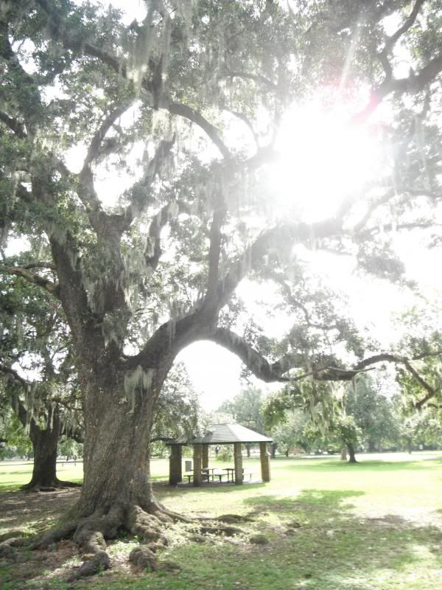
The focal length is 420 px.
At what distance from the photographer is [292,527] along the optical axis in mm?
9305

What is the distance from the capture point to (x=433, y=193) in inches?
395

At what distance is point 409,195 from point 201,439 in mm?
15504

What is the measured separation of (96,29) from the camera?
841 centimetres

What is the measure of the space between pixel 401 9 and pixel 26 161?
795 centimetres

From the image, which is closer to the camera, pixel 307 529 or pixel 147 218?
pixel 307 529

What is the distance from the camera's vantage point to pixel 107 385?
359 inches

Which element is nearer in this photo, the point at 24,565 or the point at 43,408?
the point at 24,565

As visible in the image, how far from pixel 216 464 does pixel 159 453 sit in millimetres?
7770

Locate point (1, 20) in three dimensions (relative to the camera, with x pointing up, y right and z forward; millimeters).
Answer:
(5367, -4301, 8297)

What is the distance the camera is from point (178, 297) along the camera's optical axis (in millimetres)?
11117

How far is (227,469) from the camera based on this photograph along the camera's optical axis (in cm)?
2297

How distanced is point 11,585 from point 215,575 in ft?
8.84

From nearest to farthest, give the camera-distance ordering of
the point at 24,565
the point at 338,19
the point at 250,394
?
the point at 24,565 → the point at 338,19 → the point at 250,394

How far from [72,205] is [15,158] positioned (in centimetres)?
164

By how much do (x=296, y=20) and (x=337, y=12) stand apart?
84 cm

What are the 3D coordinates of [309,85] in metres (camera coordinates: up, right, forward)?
(4.47, 1.89, 9.04)

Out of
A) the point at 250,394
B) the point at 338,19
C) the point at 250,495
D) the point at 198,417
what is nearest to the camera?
the point at 338,19

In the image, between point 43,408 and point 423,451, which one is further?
point 423,451

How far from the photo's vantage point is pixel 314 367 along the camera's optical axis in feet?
38.7

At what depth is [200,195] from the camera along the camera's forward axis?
32.3ft

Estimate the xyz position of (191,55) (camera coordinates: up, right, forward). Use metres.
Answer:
(5.09, -0.64, 9.03)

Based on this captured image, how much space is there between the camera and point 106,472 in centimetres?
858
